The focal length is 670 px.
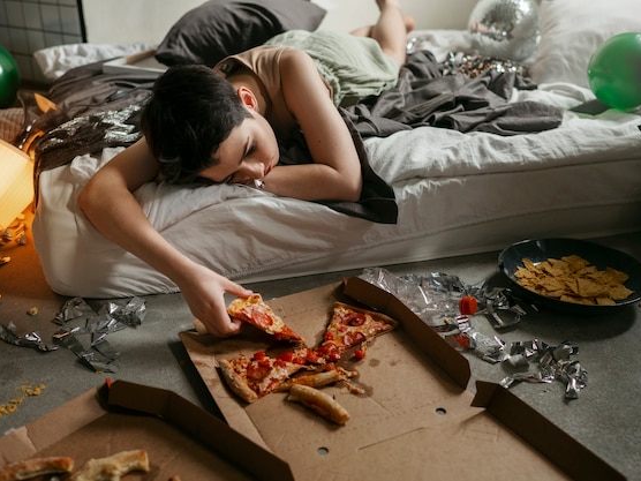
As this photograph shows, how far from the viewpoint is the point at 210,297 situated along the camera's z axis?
1398 millimetres

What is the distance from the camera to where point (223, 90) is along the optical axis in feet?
4.84

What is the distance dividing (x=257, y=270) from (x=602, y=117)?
1183 mm

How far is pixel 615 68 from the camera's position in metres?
2.02

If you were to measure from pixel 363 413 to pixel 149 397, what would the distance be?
39 centimetres

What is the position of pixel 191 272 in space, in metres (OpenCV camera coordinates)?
(-0.27, 0.07, 1.42)

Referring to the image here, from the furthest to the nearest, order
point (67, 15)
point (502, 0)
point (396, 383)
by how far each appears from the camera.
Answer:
1. point (67, 15)
2. point (502, 0)
3. point (396, 383)

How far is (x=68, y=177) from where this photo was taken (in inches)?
66.9

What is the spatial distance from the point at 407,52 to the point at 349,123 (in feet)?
3.30

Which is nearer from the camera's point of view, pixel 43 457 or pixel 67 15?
pixel 43 457

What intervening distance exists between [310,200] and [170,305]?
1.44 ft

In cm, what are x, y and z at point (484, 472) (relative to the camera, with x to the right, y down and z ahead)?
(27, 38, 111)

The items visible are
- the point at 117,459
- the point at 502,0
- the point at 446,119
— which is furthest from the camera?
the point at 502,0

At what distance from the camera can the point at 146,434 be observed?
116 cm

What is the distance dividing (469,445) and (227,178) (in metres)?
0.85

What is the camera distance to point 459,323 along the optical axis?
1.57m

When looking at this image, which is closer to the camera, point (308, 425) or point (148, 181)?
point (308, 425)

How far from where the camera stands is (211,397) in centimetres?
133

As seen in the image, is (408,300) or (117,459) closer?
(117,459)

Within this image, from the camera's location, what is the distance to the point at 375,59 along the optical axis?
2246 millimetres

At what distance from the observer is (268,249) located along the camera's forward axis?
1.73m

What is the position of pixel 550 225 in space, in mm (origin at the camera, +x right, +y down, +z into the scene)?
(668, -44, 1951)

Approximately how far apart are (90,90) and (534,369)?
1.64m
